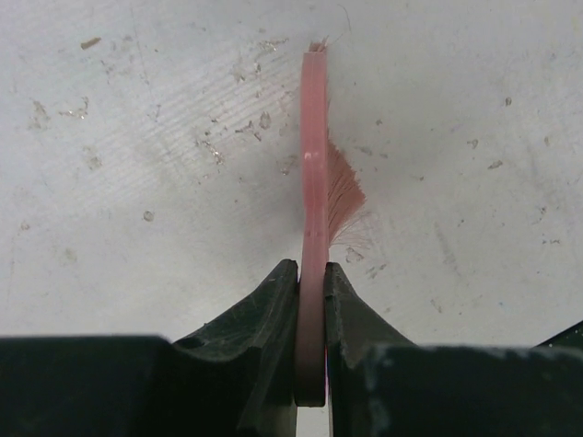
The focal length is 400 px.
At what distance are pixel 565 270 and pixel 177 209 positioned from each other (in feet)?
0.980

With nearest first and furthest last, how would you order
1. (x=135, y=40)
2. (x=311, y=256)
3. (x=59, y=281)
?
(x=311, y=256), (x=135, y=40), (x=59, y=281)

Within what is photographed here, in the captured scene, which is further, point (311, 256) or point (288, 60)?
point (288, 60)

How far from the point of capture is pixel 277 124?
265 millimetres

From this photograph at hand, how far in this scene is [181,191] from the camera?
0.891ft

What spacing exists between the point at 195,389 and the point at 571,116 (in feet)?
1.065

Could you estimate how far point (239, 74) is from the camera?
10.15 inches

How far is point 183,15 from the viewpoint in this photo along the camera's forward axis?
249mm

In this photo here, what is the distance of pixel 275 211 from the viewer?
27.7 centimetres

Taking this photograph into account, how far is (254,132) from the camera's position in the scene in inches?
10.45

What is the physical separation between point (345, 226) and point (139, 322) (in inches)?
6.32

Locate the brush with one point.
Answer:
(313, 164)

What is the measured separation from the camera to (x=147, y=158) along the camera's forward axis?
26.6 cm

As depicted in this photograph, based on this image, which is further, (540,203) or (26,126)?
(540,203)

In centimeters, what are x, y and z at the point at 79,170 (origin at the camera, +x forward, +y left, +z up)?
(26.6, 13.4, 3.0)

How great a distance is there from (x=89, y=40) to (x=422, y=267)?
0.869 ft

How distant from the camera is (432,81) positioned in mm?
263

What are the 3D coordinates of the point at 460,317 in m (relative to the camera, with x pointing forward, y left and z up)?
(0.301, -0.133, -0.078)
